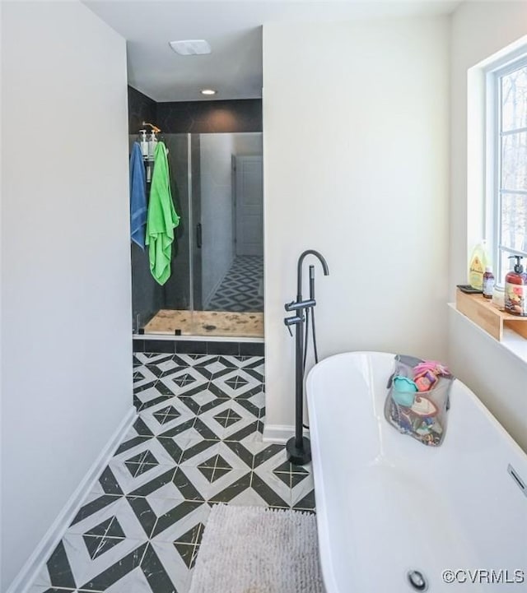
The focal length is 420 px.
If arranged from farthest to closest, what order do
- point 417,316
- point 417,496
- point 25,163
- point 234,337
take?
1. point 234,337
2. point 417,316
3. point 417,496
4. point 25,163

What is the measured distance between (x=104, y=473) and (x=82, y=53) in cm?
225

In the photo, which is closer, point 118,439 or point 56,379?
point 56,379

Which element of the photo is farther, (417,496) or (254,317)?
(254,317)

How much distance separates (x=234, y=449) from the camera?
104 inches

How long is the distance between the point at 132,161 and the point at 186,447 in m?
2.47

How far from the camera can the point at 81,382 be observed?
2189mm

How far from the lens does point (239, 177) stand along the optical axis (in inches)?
172

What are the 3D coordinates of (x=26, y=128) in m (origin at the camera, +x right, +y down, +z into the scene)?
(-0.94, -0.67, 1.68)

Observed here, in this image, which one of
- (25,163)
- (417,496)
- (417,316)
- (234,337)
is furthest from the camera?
(234,337)

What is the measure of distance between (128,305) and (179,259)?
1628 mm

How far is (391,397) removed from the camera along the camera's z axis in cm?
227

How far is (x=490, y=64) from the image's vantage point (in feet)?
6.70

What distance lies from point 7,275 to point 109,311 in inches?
37.4

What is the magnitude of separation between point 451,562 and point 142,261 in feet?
11.6

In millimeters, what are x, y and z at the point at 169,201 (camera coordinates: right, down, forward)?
(-830, -840, 3723)

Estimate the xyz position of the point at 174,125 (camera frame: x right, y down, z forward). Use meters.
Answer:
(-0.95, -1.84, 4.55)

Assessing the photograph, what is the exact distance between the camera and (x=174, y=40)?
266cm

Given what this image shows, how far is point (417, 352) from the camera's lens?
102 inches

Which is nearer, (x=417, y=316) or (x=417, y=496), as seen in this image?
(x=417, y=496)

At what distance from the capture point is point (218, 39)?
104 inches

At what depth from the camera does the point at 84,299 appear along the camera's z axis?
2.21 metres

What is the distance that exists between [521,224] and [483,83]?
2.48 feet
